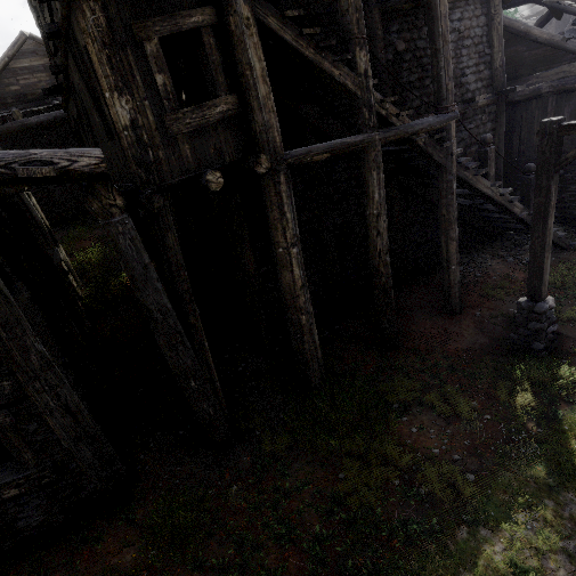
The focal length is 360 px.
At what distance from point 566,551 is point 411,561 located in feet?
6.16

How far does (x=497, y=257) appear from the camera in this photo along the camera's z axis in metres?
12.9

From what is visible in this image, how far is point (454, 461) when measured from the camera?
239 inches

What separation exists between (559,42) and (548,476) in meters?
14.6

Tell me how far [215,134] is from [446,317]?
775 cm

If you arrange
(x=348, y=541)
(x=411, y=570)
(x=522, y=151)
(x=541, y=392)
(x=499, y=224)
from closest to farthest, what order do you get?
1. (x=411, y=570)
2. (x=348, y=541)
3. (x=541, y=392)
4. (x=499, y=224)
5. (x=522, y=151)

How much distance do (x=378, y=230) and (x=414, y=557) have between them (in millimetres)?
5989

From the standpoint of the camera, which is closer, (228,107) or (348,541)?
(348,541)

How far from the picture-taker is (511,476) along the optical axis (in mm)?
5668

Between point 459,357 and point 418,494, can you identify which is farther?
point 459,357

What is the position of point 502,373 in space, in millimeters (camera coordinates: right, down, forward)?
(4508, 1820, 7787)

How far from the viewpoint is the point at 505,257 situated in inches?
505

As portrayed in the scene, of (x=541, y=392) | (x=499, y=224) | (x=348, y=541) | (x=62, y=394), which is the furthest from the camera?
(x=499, y=224)

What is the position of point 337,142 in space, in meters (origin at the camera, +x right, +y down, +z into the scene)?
(0.94, -2.82, 7.29)

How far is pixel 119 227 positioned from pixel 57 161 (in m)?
1.10

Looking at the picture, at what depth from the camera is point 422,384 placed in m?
7.92

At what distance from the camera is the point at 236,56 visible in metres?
6.09

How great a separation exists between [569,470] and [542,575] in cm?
175

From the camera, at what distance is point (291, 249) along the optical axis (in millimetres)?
7159

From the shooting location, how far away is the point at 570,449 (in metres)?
5.86

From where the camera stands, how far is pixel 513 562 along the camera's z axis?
14.7ft

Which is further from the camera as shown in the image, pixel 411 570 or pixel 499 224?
pixel 499 224

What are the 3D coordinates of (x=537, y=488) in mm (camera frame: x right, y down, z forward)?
(3669, 2965, 5377)
